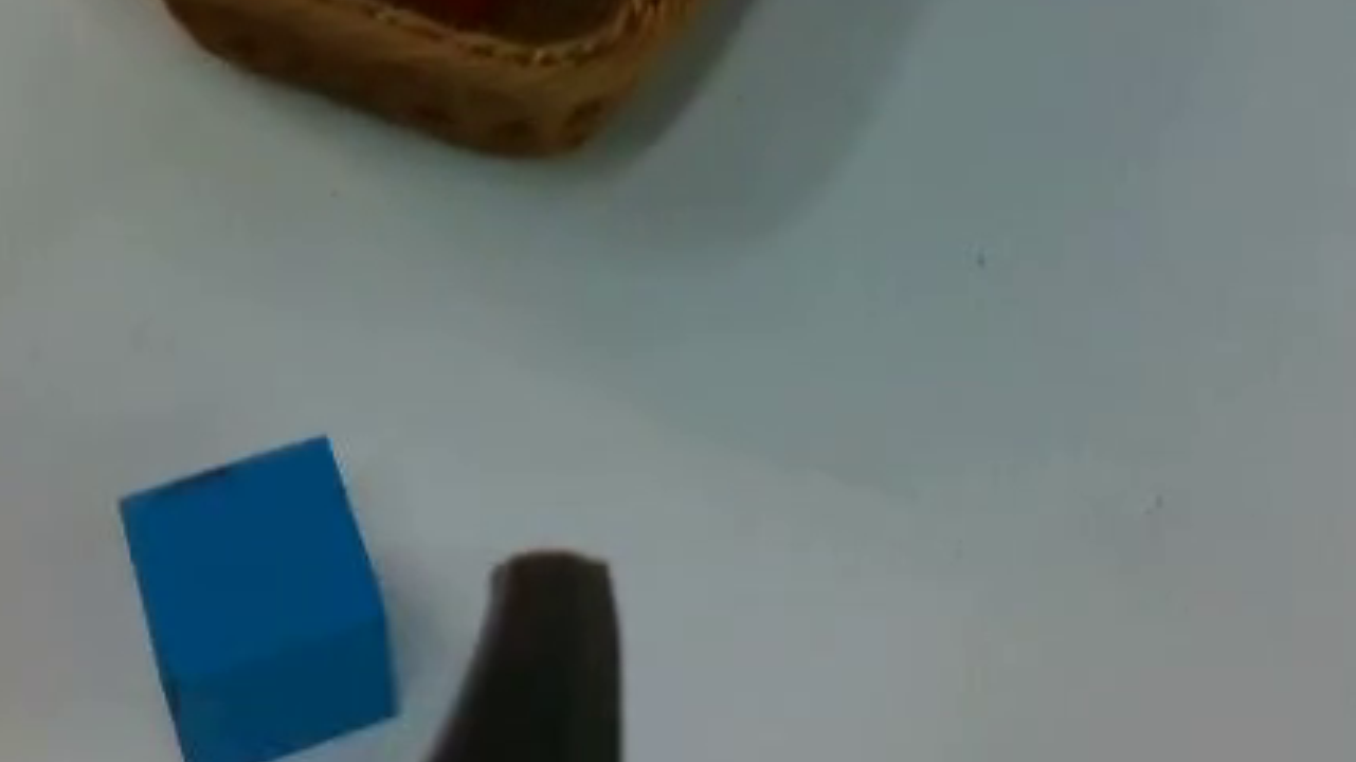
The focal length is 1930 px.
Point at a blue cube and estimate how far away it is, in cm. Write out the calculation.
Location: (265, 608)
Edges: (217, 468), (304, 746)
Apparent size = √((304 - 217)² + (746 - 468)²) = 291 px
True size ≈ 6.7 cm
Depth = focal length × true size / apparent size = 1930 × 6.7 / 291 = 44.4 cm
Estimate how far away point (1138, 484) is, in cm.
48.9
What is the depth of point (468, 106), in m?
0.551
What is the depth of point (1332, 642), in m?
0.458
